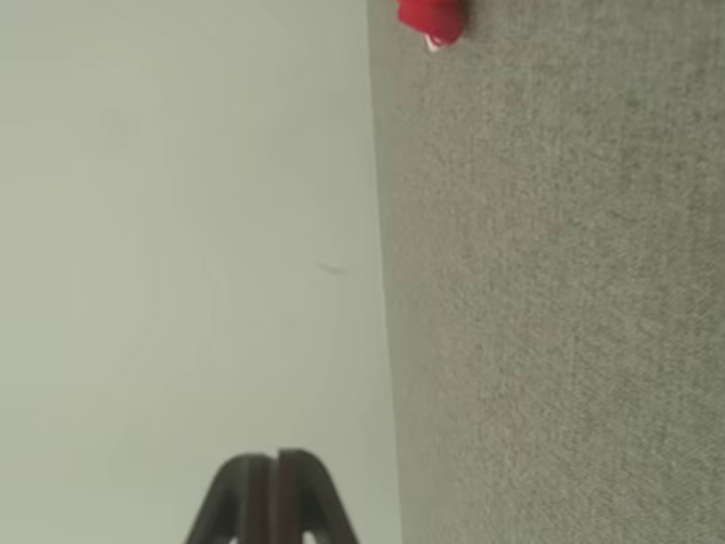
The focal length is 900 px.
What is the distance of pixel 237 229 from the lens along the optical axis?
0.556 m

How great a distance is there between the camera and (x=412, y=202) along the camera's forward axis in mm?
298

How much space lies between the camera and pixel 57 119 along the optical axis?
1.677ft

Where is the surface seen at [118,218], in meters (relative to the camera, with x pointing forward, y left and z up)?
(0.538, 0.147, 0.031)

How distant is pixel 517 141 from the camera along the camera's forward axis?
0.664 feet

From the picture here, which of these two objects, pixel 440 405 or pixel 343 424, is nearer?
pixel 440 405

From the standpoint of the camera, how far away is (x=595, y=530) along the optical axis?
179 mm

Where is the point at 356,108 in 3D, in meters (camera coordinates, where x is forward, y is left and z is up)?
(0.548, 0.005, 0.094)

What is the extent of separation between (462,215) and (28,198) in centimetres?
35.7

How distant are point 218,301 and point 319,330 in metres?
0.070

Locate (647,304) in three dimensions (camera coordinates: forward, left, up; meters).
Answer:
(0.152, -0.047, -0.006)

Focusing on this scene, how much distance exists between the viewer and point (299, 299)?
58.2 cm

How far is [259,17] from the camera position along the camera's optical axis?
51.6 cm

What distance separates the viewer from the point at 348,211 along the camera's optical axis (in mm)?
569

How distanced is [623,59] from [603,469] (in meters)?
0.075

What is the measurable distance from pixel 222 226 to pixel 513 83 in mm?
373

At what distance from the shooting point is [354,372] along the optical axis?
611 mm

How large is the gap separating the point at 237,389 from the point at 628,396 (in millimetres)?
457

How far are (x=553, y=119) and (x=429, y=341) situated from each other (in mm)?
124
